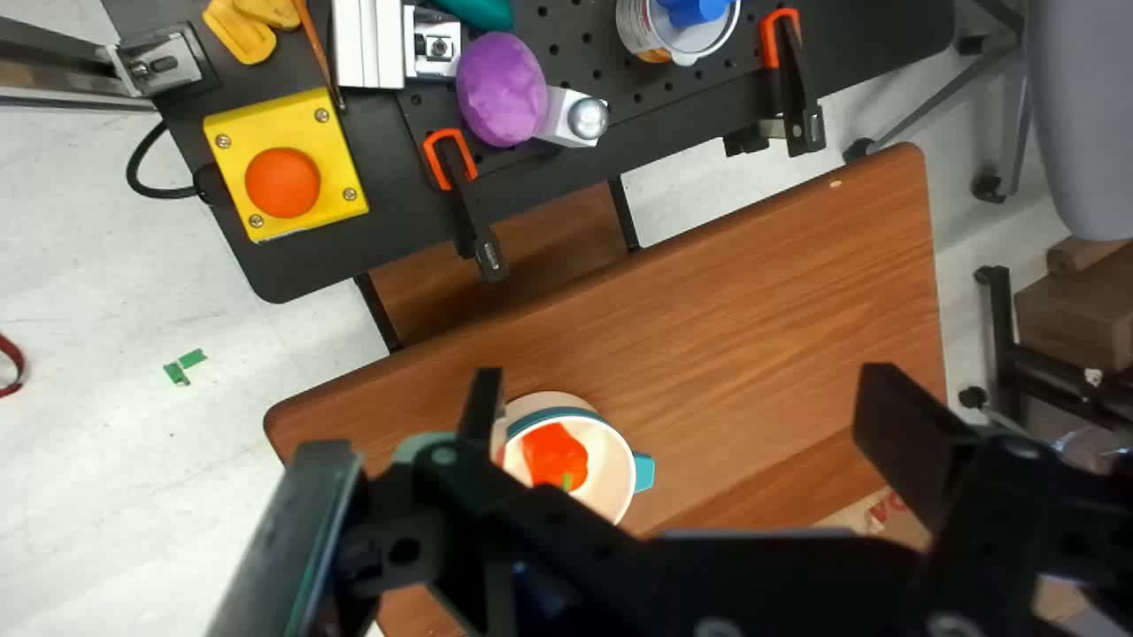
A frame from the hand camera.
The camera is 47.8 centimetres above the table.
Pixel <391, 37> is 2.0 centimetres above the table.
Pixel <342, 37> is 1.8 centimetres above the table.
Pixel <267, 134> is 5.4 centimetres above the table.
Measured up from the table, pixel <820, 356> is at 0.0 centimetres.
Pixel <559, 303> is 0.0 centimetres above the table.
